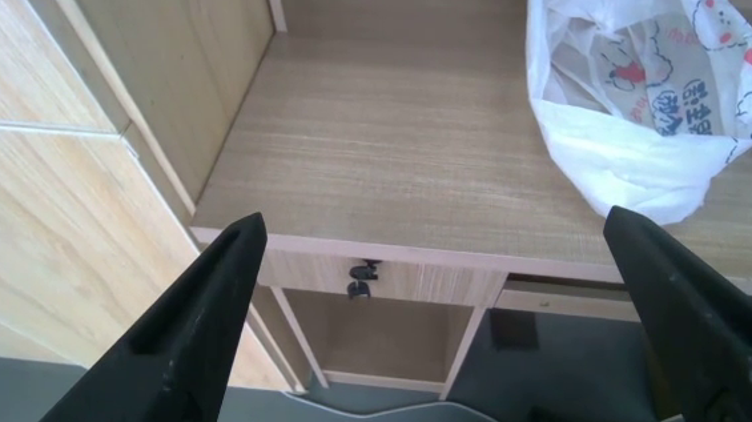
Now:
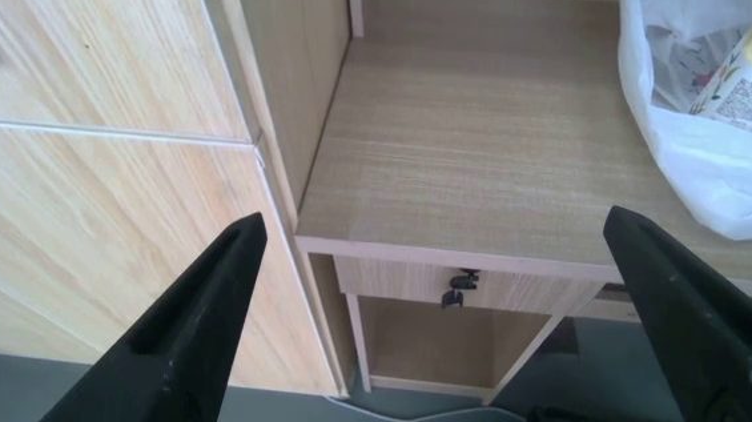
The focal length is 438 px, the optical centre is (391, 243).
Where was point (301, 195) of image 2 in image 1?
[201, 187]
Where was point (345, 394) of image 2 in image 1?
[301, 390]
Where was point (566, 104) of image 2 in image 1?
[480, 96]
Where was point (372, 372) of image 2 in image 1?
[324, 367]
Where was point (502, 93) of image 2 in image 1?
[418, 86]
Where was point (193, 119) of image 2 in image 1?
[54, 109]
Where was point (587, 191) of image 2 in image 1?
[488, 181]
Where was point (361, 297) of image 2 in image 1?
[285, 290]
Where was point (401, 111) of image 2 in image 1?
[313, 104]
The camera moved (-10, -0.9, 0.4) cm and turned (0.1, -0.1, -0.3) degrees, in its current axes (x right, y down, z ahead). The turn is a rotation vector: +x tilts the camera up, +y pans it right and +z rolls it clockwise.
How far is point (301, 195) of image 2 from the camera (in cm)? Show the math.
Same point in image 1: (201, 187)
Lens distortion: small
Without the rotation = (201, 187) rotated by (-0.1, 0.1, 0.3) degrees = (202, 187)
Parallax in x = 202 − 301 = -99 px
Pixels from centre = 202 − 391 = -189 px
Depth = (focal length × move right − pixels from centre × move ahead) / parallax = (438 × (-10) − (-189) × 0.4) / (-99) = (-4380 − (-75.6)) / (-99) = -4304.4 / (-99) = 43.5 cm
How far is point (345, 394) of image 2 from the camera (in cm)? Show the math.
Same point in image 1: (301, 390)
Lens distortion: small
Without the rotation = (301, 390) rotated by (-0.1, 0.1, 0.3) degrees = (301, 390)
Parallax in x = 301 − 345 = -44 px
Pixels from centre = 301 − 391 = -90 px
Depth = (focal length × move right − pixels from centre × move ahead) / parallax = (438 × (-10) − (-90) × 0.4) / (-44) = (-4380 − (-36)) / (-44) = -4344 / (-44) = 98.7 cm
